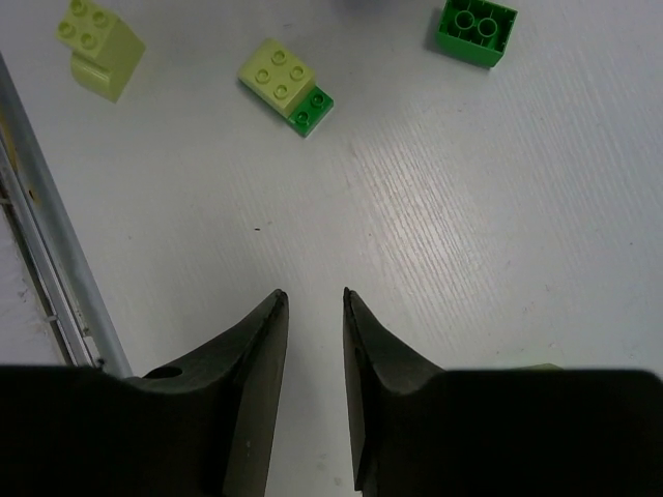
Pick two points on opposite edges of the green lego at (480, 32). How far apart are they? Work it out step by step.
Real size ≈ 4.7 cm
Edge pixels: (441, 20), (507, 41)
Apparent size = √((507 − 441)² + (41 − 20)²) = 69 px
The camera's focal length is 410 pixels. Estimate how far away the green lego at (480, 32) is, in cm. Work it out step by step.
Depth = focal length × real size ÷ apparent size = 410 × 4.7 ÷ 69 = 27.9 cm
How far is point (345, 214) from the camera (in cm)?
29.1
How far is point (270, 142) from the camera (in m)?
0.293
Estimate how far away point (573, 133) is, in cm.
28.9
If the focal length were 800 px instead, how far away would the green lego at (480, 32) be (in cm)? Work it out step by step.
Depth = focal length × real size ÷ apparent size = 800 × 4.7 ÷ 69 = 54.5 cm
